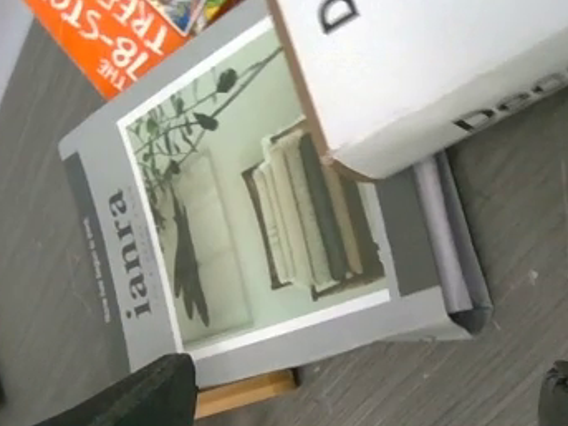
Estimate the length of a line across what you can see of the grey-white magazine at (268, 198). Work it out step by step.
Physical span ≈ 15.5 cm
Endpoints: (227, 16), (306, 361)
Span in pixels = √((306 - 227)² + (361 - 16)²) = 354 px
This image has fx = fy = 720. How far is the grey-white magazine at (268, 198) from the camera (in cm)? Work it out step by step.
Distance = focal length · physical span / span in pixels = 720 · 15.5 / 354 = 31.5 cm
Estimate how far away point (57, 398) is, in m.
0.517
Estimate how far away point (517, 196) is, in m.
0.281
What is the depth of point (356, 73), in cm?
23.2
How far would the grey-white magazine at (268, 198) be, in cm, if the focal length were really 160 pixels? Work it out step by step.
Distance = focal length · physical span / span in pixels = 160 · 15.5 / 354 = 7.0 cm
